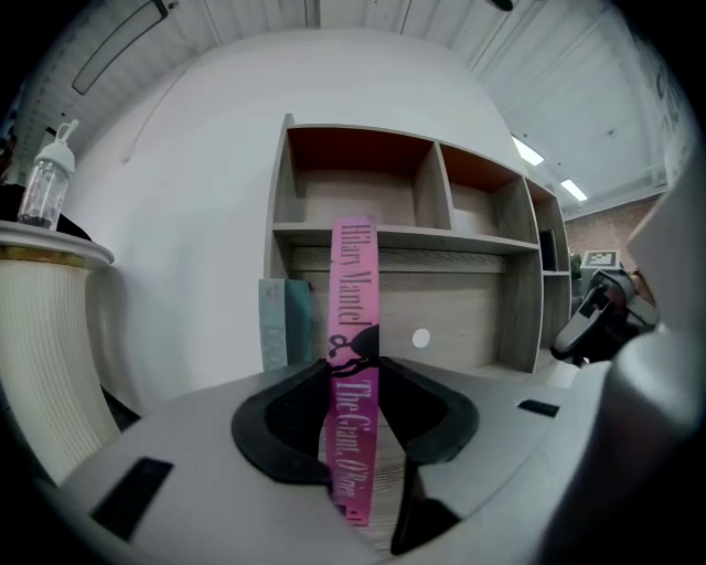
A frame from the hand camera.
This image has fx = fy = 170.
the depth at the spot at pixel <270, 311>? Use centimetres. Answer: 19.1
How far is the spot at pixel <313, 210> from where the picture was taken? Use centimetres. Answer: 37.0
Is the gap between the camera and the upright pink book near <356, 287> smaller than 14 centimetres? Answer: yep
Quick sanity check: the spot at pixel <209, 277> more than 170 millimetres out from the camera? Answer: yep
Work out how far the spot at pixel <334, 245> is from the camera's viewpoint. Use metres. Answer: 0.106
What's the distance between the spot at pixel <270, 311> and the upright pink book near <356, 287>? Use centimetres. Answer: 14.2
